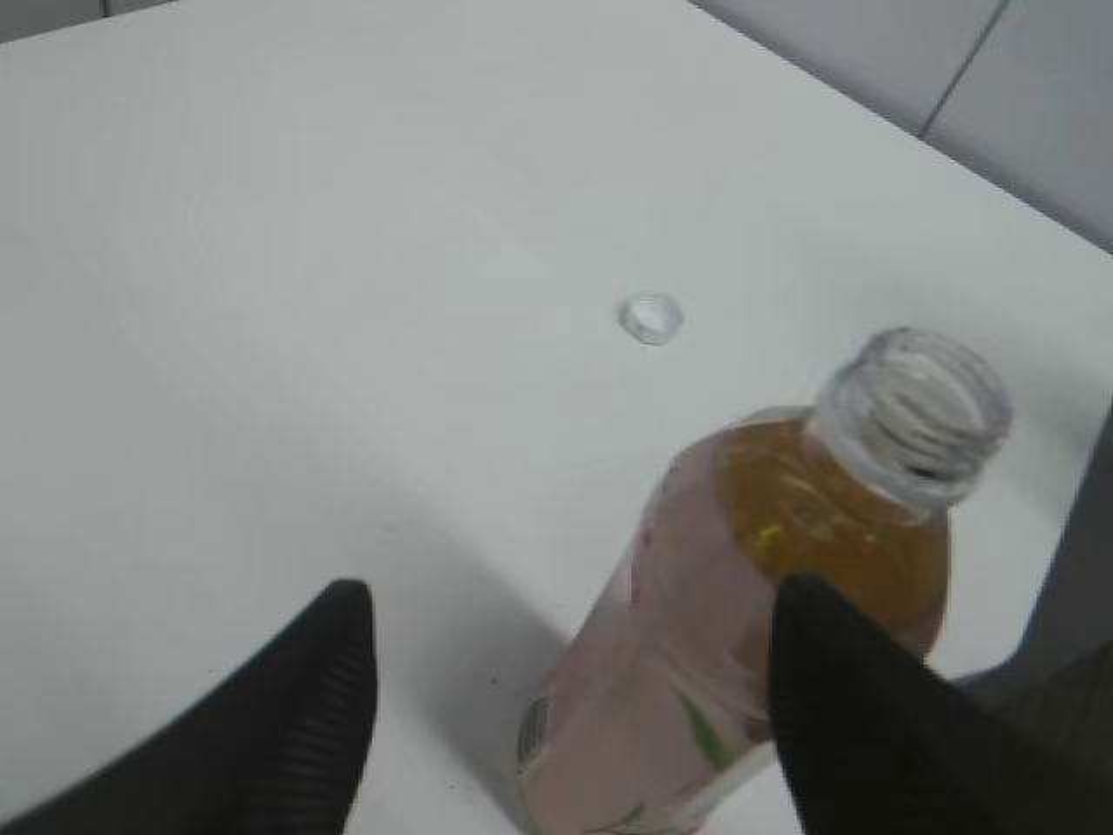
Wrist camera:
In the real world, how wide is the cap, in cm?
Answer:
3.6 cm
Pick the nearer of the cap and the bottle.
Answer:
The bottle
